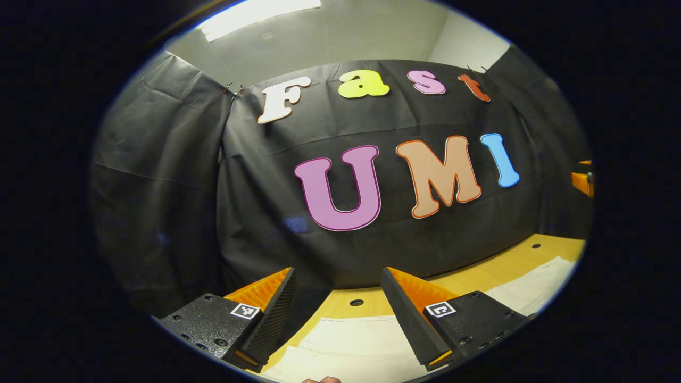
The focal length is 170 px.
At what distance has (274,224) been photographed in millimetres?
587

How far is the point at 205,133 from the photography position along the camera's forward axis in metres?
0.566

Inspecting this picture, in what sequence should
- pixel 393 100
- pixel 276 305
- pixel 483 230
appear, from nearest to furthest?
pixel 276 305 → pixel 483 230 → pixel 393 100

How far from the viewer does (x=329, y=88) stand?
600 mm

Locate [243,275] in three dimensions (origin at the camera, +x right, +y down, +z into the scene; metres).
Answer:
(-0.401, 0.382, 0.555)

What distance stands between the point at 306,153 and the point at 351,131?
18.6 cm

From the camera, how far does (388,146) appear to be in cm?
54.2

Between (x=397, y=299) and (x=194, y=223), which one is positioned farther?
(x=194, y=223)

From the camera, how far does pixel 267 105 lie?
62.9 centimetres

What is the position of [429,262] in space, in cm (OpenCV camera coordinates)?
(32.7, 28.2, 51.8)

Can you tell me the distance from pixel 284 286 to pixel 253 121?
0.779 metres

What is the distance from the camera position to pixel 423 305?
70 mm

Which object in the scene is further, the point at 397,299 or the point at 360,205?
the point at 360,205

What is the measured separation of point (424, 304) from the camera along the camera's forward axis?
0.234ft

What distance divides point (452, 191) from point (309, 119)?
0.605m

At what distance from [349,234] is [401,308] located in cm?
48.9

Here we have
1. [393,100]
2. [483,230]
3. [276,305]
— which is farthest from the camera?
[393,100]

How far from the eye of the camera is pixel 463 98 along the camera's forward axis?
1.728 ft

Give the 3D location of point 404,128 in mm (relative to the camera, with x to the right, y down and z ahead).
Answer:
(233, -272, 539)

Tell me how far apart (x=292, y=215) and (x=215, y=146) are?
54.2 cm

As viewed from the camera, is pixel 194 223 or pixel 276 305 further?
pixel 194 223

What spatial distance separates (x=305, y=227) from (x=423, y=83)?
35.21 inches

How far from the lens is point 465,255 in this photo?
0.476m
